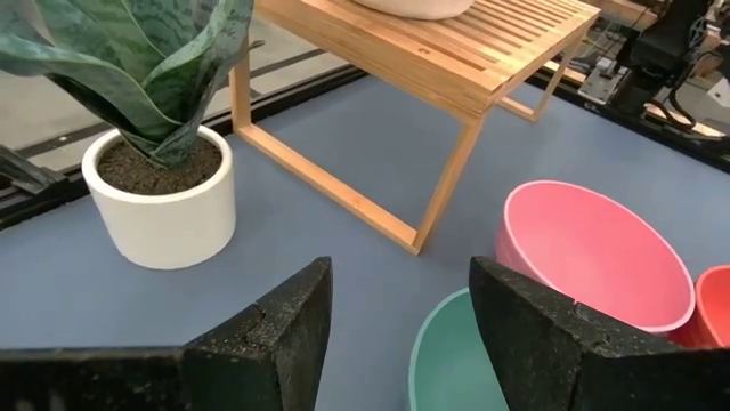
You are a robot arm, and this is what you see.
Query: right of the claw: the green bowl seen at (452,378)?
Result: Yes.
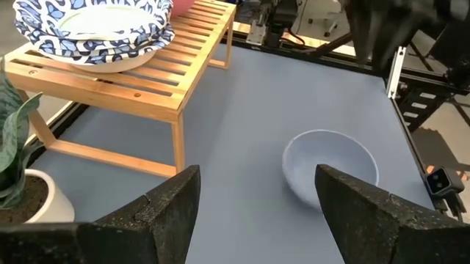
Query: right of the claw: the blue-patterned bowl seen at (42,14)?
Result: No.
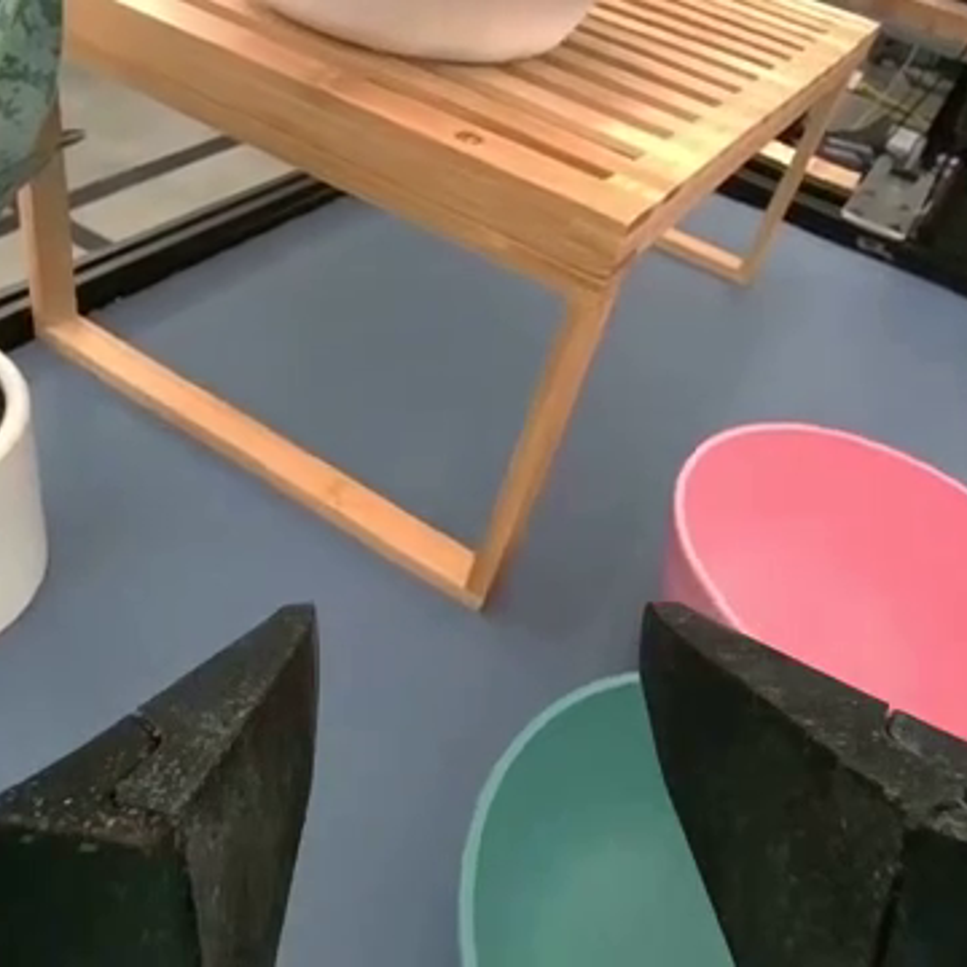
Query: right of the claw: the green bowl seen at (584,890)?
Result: Yes.
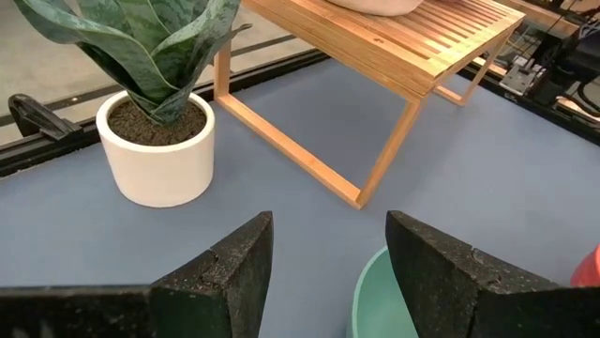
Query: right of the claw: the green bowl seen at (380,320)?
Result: Yes.
